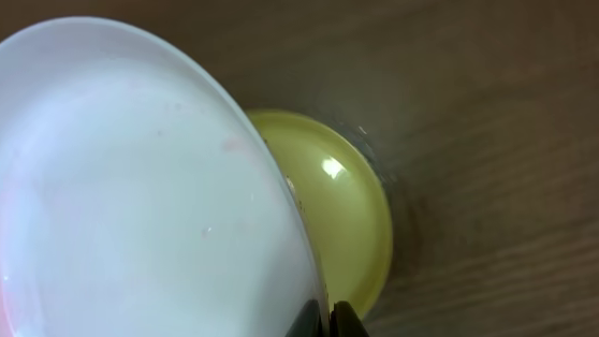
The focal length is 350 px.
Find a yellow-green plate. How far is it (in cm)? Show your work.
Pixel: (346, 215)
Edges: (299, 115), (377, 295)
Apparent size = sqrt((377 - 299)^2 + (295 - 115)^2) = 196 px
Physical size: about 15.1 cm
Distance from the camera = focal length * physical size / apparent size = 350 * 15.1 / 196 = 27.0 cm
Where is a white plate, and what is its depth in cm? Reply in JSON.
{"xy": [136, 215], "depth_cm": 11.3}
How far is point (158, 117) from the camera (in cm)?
11.0
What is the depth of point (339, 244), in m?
0.272
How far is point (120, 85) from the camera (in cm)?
11.3
